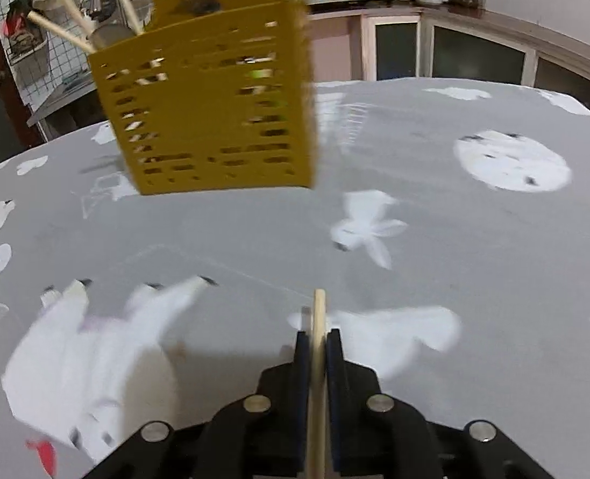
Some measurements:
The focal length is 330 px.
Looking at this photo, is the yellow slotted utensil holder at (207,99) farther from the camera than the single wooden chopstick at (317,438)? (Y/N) Y.
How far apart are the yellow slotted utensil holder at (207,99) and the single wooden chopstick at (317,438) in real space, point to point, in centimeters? 19.8
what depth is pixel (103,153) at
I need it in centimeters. 33.2
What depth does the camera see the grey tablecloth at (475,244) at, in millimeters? 175
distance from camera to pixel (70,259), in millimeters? 217
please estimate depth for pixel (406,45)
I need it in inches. 47.0
